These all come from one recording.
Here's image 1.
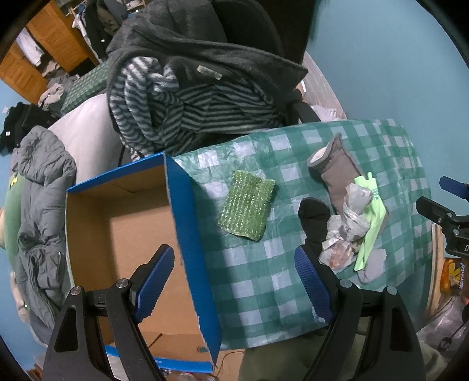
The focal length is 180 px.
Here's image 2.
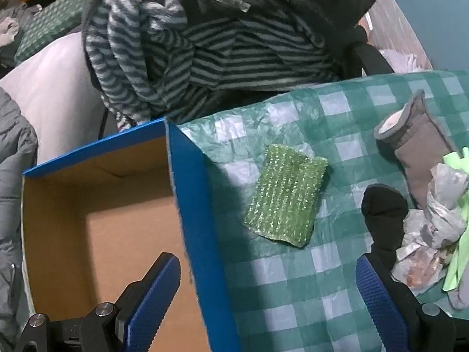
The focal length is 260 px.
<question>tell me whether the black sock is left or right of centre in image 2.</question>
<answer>right</answer>
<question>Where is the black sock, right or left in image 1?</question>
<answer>right</answer>
